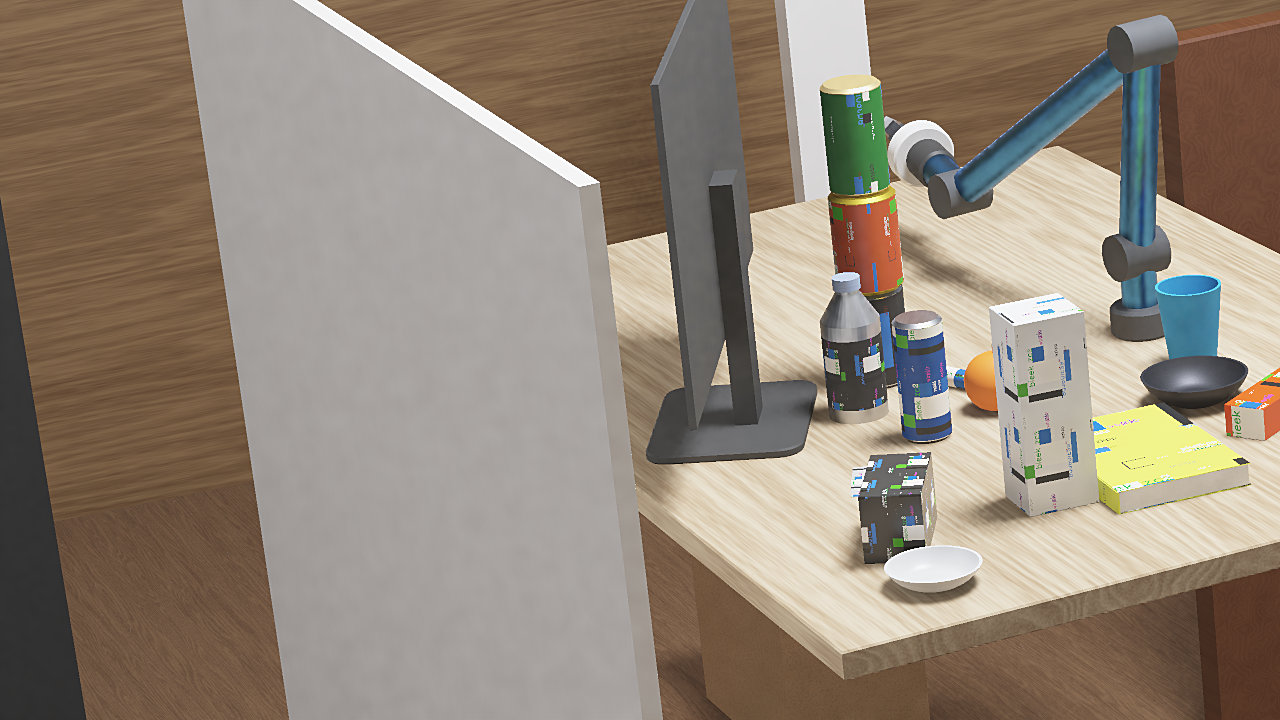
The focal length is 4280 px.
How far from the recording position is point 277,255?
486.9cm

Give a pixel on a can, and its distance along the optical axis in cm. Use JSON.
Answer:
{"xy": [855, 136], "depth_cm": 459.6}

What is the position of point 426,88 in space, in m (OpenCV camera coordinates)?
(-0.207, -0.264, 4.156)

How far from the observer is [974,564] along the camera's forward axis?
13.590ft

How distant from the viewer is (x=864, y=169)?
15.121ft

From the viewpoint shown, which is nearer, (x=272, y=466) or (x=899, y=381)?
(x=899, y=381)

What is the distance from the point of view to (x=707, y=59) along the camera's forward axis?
4584mm

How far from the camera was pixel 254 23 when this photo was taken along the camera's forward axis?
186.50 inches

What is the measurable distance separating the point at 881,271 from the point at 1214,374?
37.5 cm

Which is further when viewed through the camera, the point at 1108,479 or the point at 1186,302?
the point at 1186,302

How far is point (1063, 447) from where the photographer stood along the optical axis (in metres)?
4.269

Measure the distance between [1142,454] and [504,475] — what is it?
0.661 meters

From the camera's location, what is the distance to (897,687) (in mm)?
5992

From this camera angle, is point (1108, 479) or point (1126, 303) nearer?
point (1108, 479)

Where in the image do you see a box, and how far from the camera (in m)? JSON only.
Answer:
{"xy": [1044, 404], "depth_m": 4.250}

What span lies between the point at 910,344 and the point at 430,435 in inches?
20.12

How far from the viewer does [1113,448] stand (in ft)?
14.340

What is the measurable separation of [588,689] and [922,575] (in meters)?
0.348

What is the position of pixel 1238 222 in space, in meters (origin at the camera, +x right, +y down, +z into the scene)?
(0.787, -0.181, 5.629)
